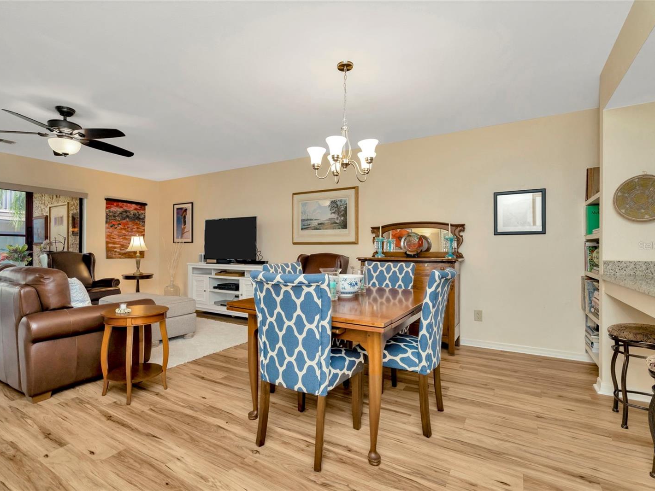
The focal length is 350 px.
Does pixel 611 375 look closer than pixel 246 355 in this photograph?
Yes

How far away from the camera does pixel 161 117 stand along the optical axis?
3.63 m

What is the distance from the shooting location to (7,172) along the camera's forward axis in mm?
4769

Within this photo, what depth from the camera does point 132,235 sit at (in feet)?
20.8

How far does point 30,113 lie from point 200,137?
1685mm

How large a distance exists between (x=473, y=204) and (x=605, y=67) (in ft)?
5.40

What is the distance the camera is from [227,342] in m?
4.01

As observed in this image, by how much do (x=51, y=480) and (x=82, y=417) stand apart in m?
0.66

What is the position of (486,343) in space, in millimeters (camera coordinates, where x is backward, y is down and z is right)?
(-3960, 1091, 1748)

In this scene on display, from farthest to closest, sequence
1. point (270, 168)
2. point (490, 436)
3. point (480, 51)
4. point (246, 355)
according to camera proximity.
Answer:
point (270, 168), point (246, 355), point (480, 51), point (490, 436)

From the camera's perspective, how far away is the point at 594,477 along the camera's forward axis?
1.74 meters

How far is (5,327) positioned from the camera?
242 cm

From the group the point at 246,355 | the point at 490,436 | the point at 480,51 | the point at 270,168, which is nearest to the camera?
the point at 490,436

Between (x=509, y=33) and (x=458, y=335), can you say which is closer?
(x=509, y=33)

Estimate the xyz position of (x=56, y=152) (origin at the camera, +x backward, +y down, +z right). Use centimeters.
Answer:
(-330, -92, -266)

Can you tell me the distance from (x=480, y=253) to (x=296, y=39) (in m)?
2.95

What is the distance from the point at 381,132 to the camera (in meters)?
4.11

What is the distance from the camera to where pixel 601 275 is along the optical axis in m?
2.74

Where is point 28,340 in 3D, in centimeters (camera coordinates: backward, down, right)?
(-224, 64, -200)

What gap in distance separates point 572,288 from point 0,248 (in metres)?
7.33

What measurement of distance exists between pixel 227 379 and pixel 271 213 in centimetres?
306

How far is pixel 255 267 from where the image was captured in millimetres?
5222

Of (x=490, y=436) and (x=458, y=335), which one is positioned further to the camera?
(x=458, y=335)
